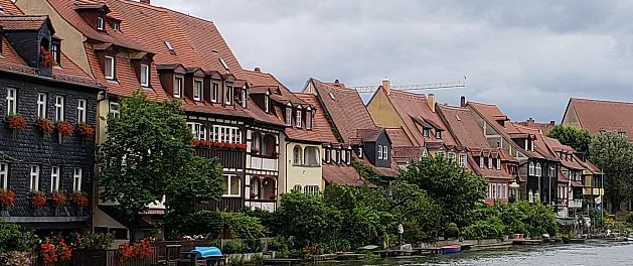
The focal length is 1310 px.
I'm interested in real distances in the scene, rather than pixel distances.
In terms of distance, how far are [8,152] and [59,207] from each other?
4.02 metres

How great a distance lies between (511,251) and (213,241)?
2829 cm

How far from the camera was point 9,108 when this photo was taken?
4854 cm

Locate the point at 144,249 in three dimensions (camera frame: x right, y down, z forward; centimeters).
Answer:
(-665, 449, 5087)

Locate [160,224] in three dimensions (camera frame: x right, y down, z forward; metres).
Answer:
(-6.71, 3.92, 56.61)

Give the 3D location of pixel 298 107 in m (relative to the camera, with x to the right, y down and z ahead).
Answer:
(-1.02, -1.45, 73.97)

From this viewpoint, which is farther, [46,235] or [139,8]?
[139,8]

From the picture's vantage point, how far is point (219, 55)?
6987 cm

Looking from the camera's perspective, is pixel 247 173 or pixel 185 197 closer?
pixel 185 197

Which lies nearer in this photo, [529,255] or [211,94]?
[211,94]

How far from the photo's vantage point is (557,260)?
226ft

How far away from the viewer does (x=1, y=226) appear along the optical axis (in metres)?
45.3

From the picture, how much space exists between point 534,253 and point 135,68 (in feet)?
97.8

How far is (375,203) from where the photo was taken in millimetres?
71796

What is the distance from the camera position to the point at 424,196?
78.6m

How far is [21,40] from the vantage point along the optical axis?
50.1 metres

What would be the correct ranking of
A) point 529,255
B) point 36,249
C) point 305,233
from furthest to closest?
point 529,255
point 305,233
point 36,249

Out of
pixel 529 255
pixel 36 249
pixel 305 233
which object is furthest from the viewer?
pixel 529 255

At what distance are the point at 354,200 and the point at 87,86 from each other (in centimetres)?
1925

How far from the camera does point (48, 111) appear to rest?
167 feet

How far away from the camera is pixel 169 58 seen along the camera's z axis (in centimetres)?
6296

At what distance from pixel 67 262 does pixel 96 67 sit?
10.4 metres

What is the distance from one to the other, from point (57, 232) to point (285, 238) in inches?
530
